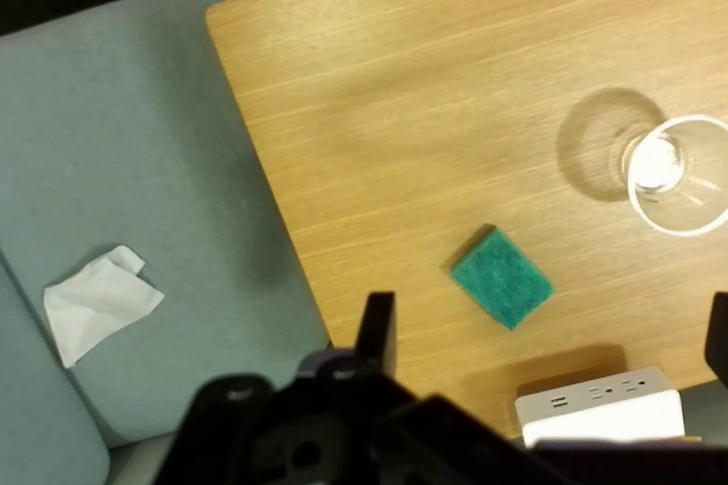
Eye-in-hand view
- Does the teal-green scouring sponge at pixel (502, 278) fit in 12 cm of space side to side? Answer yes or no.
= Yes.
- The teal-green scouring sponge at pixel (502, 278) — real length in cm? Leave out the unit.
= 9.1
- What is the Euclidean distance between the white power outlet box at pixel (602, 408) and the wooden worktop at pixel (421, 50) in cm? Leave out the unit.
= 35.1
